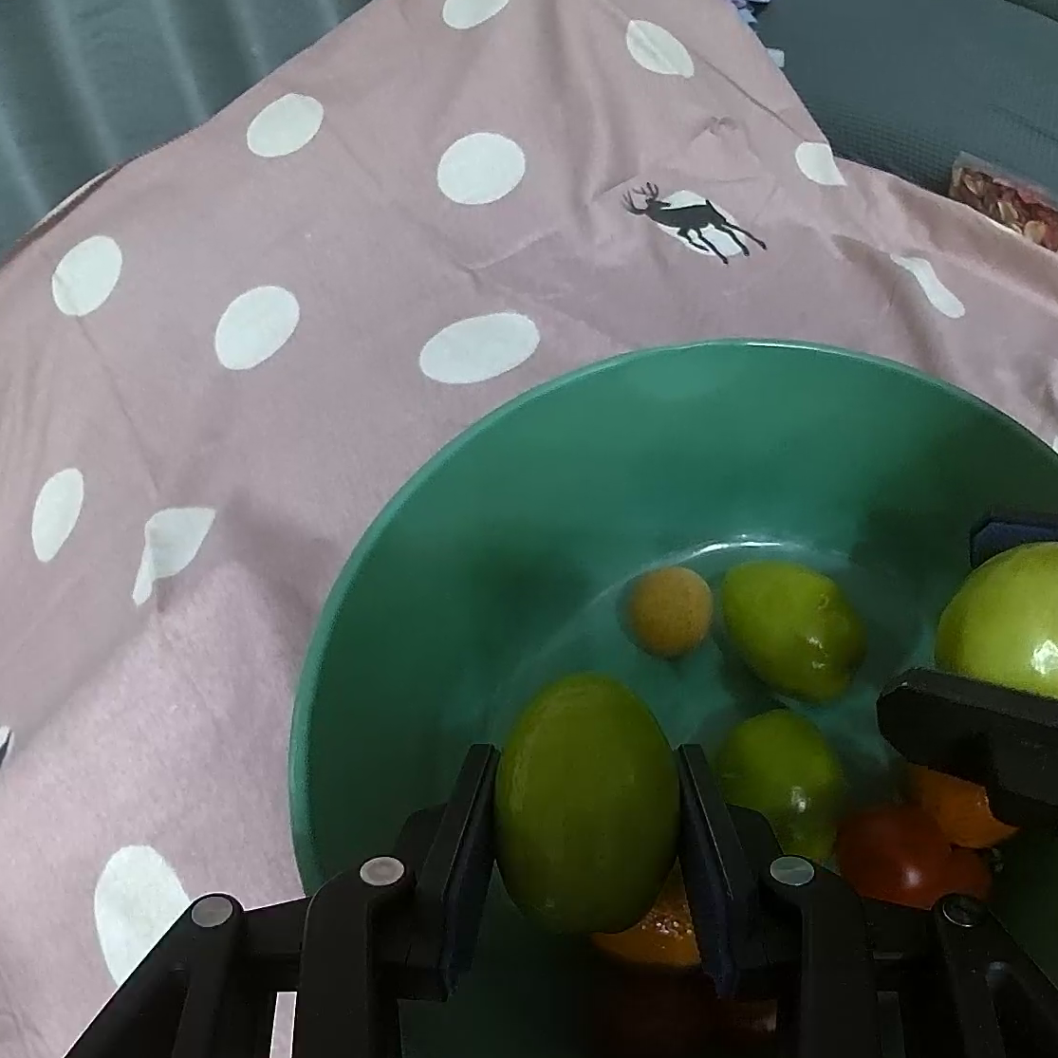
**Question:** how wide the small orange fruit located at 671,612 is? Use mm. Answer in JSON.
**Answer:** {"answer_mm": 27}

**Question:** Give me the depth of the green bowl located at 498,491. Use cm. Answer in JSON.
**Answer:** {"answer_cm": 15.7}

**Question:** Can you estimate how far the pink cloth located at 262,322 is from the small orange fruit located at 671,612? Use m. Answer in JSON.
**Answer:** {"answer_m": 0.361}

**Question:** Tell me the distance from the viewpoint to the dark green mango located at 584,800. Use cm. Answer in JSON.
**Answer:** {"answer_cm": 9.3}

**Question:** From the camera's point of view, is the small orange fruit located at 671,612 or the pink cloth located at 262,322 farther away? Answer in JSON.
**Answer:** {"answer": "pink cloth"}

